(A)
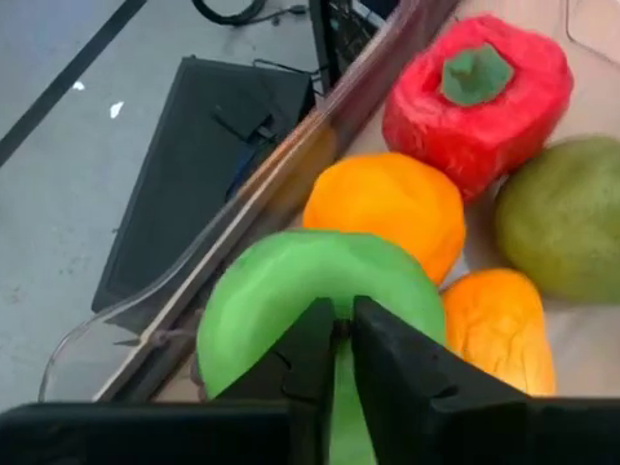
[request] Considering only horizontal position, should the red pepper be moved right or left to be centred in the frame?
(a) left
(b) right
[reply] (a)
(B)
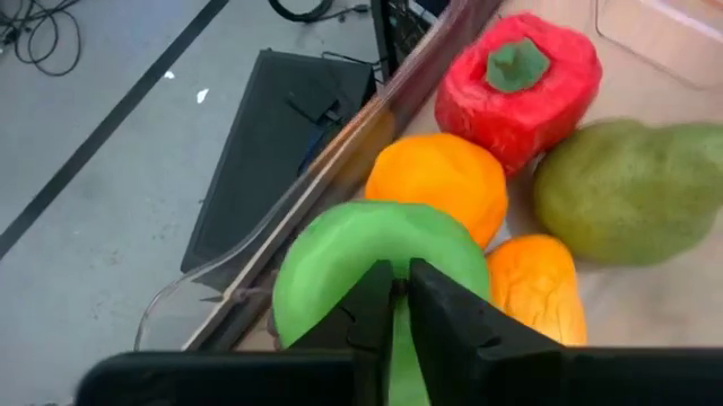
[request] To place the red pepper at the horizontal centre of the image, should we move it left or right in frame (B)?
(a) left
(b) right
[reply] (a)
